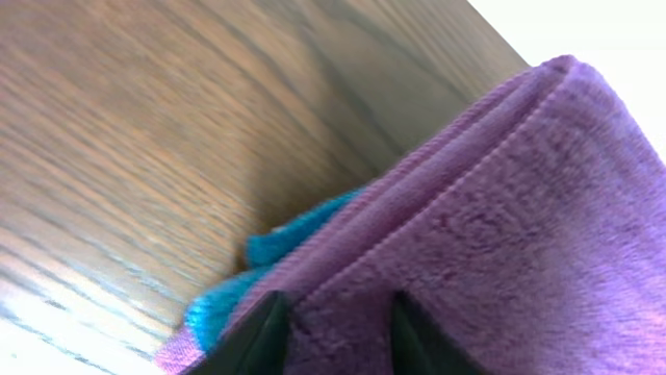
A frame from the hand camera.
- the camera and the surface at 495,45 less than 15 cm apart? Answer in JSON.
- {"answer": false}
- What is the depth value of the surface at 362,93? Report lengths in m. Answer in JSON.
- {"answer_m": 0.199}
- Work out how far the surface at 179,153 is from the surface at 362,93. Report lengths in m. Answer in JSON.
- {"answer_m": 0.106}
